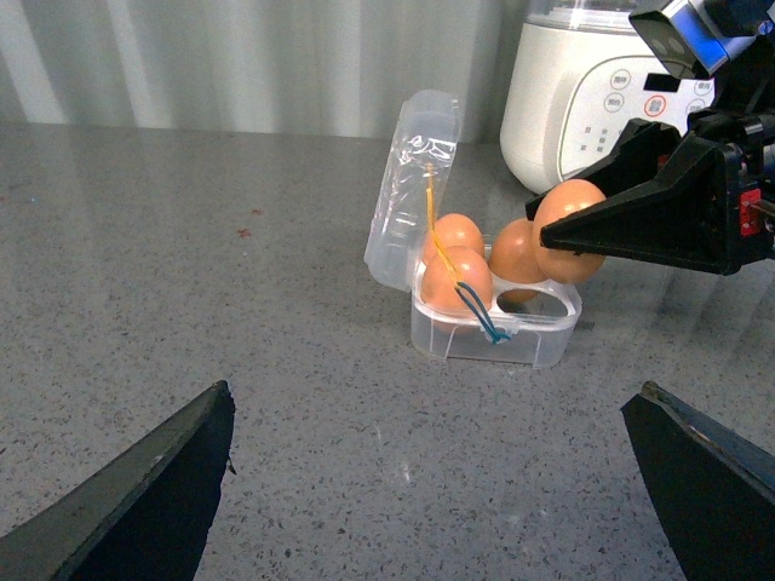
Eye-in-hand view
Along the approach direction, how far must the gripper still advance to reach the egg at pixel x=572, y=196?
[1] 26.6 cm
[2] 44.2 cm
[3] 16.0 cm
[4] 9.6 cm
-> 3
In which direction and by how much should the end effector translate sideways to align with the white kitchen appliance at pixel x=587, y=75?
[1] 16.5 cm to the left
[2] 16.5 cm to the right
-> 2
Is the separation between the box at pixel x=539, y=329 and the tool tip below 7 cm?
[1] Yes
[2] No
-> 2
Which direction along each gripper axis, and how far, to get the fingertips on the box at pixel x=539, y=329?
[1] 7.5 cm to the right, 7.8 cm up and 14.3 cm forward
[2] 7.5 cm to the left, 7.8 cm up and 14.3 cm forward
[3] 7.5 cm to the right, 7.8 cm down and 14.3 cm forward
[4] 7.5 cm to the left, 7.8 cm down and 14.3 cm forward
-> 3
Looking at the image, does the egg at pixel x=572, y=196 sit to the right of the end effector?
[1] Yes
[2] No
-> 1
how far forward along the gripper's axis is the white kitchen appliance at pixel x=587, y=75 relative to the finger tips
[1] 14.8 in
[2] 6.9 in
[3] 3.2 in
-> 1
